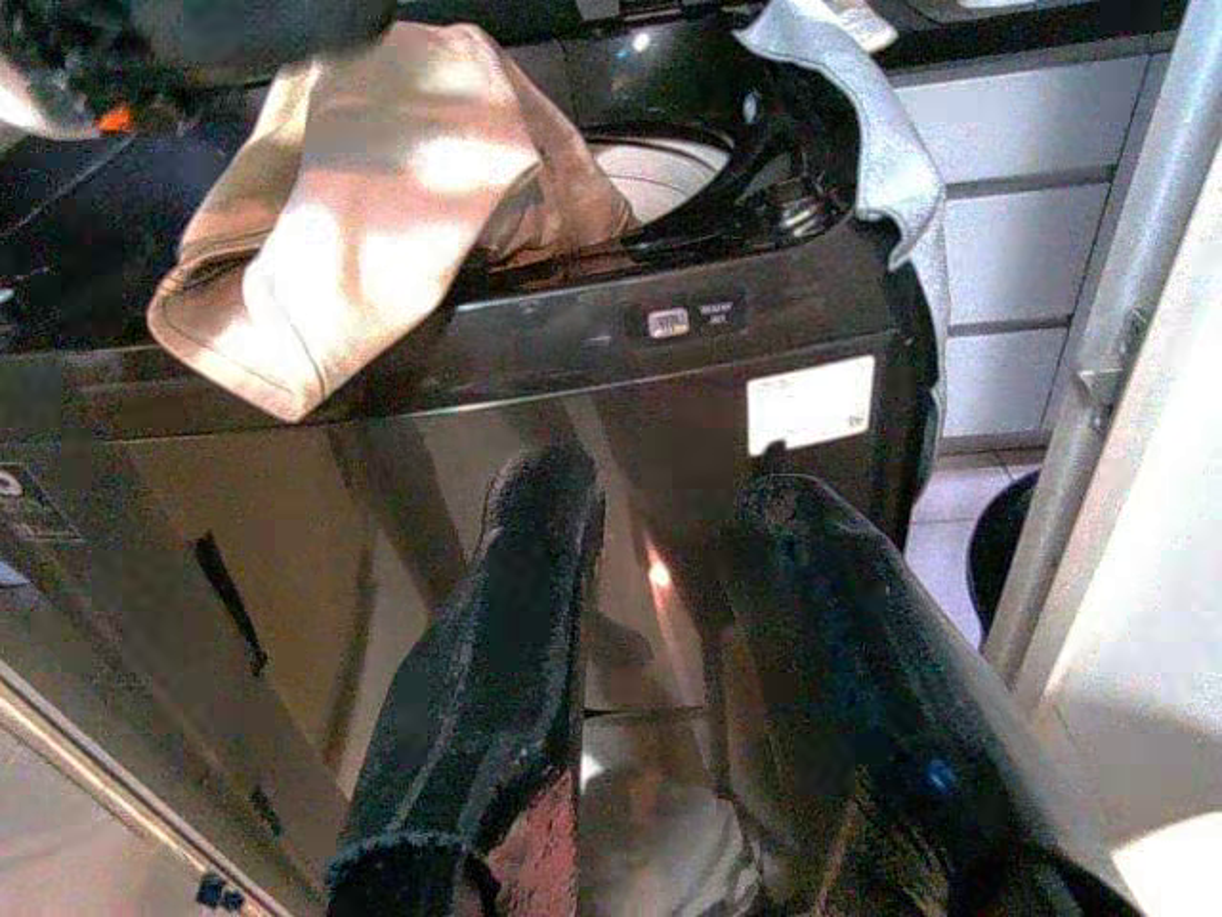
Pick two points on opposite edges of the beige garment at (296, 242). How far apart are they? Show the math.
True size ≈ 21.9 cm
Endpoints: (149, 327), (546, 98)
Apparent size = √((546 - 149)² + (327 - 98)²) = 458 px
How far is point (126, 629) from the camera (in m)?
0.518
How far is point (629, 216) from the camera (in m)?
0.472
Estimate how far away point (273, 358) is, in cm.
32.7
